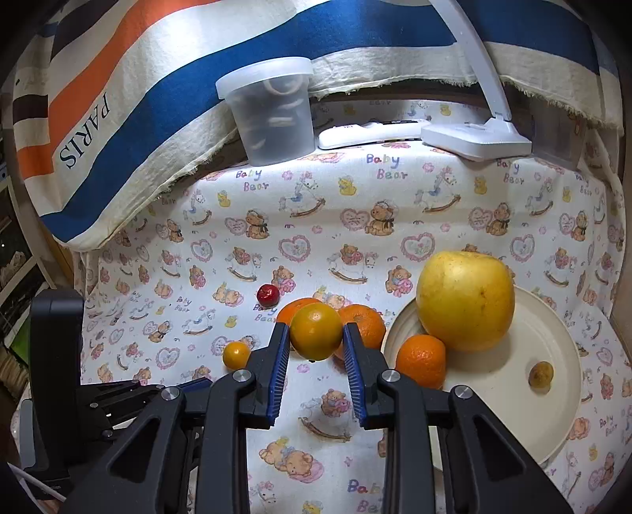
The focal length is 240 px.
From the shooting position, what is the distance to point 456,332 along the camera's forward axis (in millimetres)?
145

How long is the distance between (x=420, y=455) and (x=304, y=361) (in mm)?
174

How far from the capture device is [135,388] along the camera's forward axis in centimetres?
13.5

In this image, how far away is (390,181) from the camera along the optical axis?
0.673 ft

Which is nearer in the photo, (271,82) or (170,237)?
(271,82)

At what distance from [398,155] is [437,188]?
0.048 meters

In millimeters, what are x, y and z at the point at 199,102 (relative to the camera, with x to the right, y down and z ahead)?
(-125, -176, 193)

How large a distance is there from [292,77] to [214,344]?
0.283 metres

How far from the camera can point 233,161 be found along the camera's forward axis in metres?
0.283

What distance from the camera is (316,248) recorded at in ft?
0.862

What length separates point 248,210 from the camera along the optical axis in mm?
248

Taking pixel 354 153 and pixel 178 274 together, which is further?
pixel 178 274

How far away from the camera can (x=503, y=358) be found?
15.6 cm

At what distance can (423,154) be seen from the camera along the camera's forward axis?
19.1 centimetres

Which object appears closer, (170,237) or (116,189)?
(116,189)

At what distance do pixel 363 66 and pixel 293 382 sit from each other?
0.306 m

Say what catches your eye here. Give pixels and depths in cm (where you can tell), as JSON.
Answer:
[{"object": "cream plate", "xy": [561, 356]}, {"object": "big yellow apple", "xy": [466, 301], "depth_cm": 13.8}, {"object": "tiny brownish fruit", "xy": [540, 375]}, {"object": "yellow-orange fruit", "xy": [316, 330], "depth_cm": 11.4}, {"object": "frosted tub", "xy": [273, 115], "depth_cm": 20.0}]

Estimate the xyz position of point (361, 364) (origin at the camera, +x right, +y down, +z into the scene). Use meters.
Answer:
(0.017, 0.038, 0.088)
